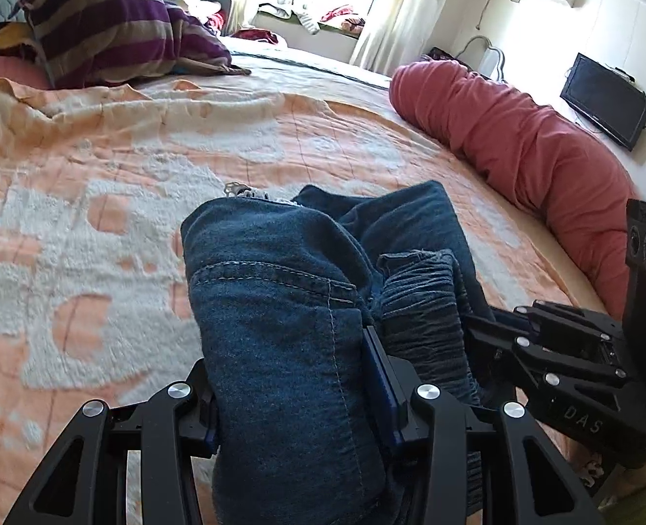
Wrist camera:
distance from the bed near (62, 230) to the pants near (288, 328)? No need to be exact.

The real-world distance between the bed near (62, 230) and the pants near (288, 328) is approximately 0.25m.

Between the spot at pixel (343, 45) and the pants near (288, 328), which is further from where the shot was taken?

When the pants near (288, 328) and the spot at pixel (343, 45) are compared by camera distance, the farther is the spot at pixel (343, 45).

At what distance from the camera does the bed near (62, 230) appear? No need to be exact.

From the lens, the bed near (62, 230) is about 0.20m away.

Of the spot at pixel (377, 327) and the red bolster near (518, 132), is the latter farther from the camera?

yes

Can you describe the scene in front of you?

Black gripper jaws are holding a bundle of folded dark blue denim over a bed with an orange and white patterned cover. A long, puffy red roll of fabric lies along the right side of the bed, and a purple striped piece of fabric is at the upper left. Behind the bed there is a window with pale curtains, and a black screen is on the right.

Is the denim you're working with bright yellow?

No, it's dark blue.

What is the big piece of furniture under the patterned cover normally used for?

Sleeping or resting on

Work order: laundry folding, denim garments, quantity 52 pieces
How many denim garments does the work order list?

52 pieces

